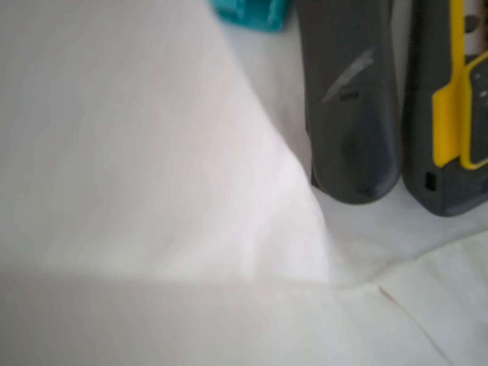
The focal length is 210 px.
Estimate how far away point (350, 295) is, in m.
0.09
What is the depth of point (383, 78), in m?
0.07
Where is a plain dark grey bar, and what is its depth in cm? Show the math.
Pixel: (351, 107)
Endpoints: (305, 101), (396, 94)
Size in the image = √((396 − 305)² + (101 − 94)²) = 91 px
Physical size ≈ 3.3 cm
Distance from the camera = focal length × physical size / size in the image = 210 × 3.3 / 91 = 7.6 cm
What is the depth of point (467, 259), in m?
0.08
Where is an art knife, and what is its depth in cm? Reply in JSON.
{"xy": [467, 107], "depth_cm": 7.1}
